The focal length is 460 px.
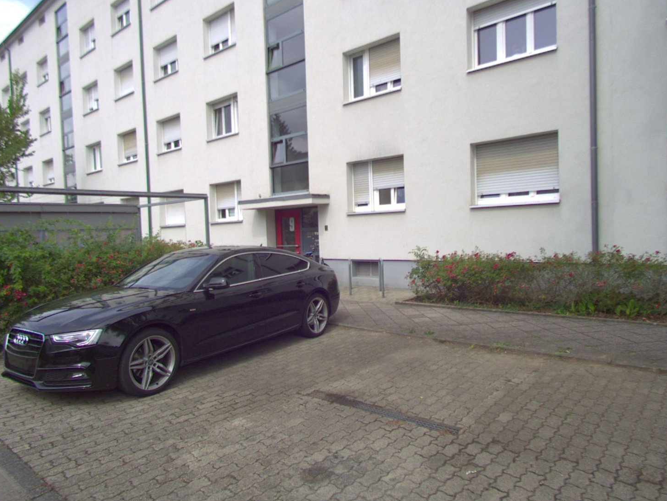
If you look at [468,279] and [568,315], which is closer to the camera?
[568,315]

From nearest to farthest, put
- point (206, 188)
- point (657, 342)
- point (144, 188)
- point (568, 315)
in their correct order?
1. point (657, 342)
2. point (568, 315)
3. point (206, 188)
4. point (144, 188)

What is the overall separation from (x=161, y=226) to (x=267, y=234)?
6284 millimetres

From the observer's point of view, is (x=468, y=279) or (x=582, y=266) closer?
(x=582, y=266)

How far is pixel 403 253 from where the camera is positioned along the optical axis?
11.1 meters

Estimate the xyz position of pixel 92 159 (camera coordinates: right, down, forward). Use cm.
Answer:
(-1204, -441, 2251)

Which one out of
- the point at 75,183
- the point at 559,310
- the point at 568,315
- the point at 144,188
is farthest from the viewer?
the point at 75,183

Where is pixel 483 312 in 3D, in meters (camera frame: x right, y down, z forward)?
(2.62, 1.05, 8.14)

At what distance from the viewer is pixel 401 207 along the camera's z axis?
11369 mm

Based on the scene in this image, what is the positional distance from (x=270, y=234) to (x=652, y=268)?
9880 mm

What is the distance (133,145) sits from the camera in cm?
1989

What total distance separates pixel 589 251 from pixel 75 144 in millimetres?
23588

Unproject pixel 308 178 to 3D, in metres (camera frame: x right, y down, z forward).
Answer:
(-0.70, -1.95, 12.78)

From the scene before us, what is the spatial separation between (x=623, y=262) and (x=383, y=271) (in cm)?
435

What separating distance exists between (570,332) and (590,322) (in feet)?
2.23

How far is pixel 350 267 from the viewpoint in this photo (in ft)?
34.9

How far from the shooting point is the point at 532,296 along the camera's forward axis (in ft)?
26.7

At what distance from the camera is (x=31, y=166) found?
89.5 feet

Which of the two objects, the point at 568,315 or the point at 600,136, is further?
the point at 600,136

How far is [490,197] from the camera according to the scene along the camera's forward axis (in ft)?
32.7

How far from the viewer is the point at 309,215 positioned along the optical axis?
51.7 ft

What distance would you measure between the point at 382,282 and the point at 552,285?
10.8ft

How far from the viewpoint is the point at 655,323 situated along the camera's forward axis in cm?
677
